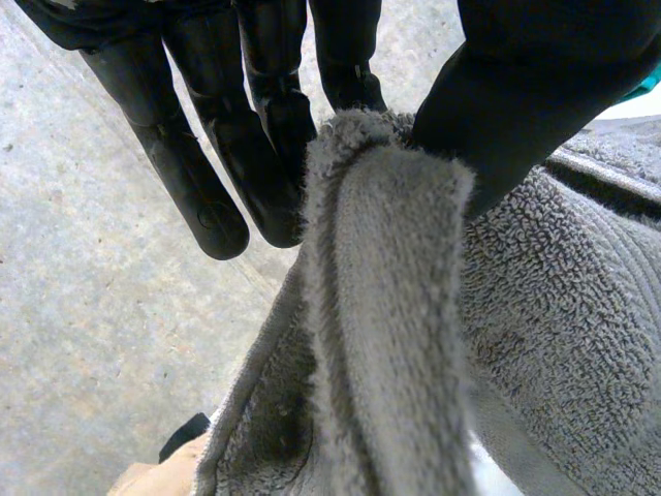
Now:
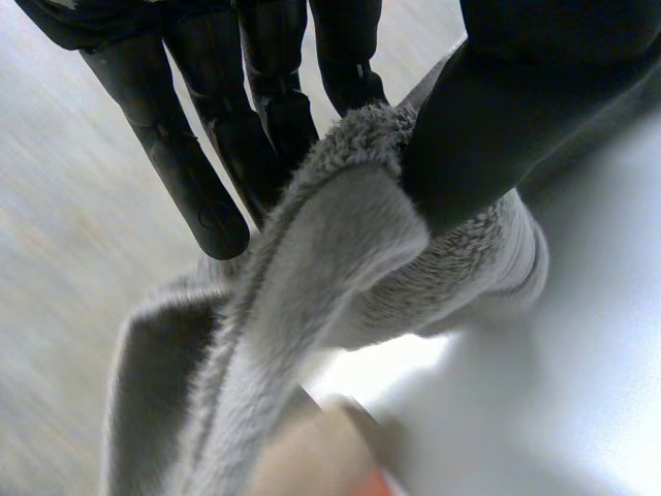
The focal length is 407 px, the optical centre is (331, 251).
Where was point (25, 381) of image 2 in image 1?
out of view
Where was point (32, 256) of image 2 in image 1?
out of view
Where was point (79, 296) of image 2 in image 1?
out of view
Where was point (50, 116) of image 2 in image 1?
out of view
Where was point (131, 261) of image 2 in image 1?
[40, 287]
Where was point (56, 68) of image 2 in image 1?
out of view
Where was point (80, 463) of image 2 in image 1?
out of view
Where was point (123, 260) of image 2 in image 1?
[30, 285]
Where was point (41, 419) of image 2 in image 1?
out of view
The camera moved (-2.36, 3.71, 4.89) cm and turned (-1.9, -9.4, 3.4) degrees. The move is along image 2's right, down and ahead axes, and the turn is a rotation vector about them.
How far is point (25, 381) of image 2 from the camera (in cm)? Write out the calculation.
Match in image 1: out of view, so can't triangulate
Depth ≈ 53.9 cm
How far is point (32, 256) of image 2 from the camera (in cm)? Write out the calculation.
Match in image 1: out of view, so can't triangulate
Depth ≈ 54.9 cm
